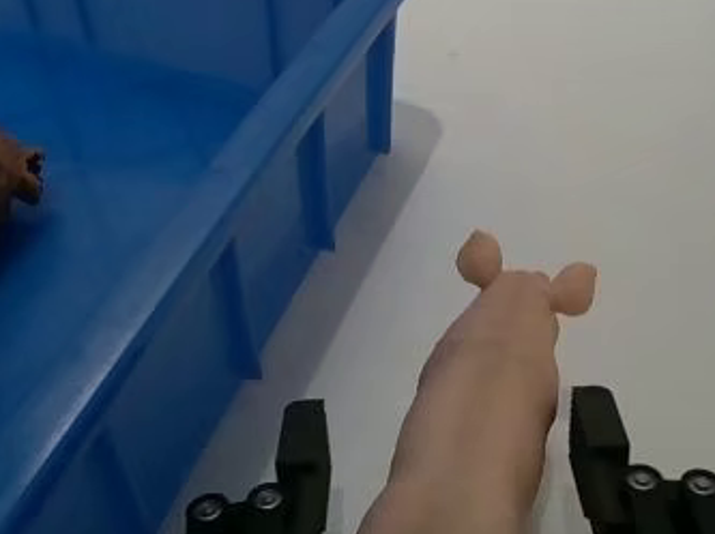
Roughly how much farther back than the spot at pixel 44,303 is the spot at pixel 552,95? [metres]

0.070

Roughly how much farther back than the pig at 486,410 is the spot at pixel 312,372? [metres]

0.061

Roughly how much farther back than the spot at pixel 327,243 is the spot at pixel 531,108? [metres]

0.054

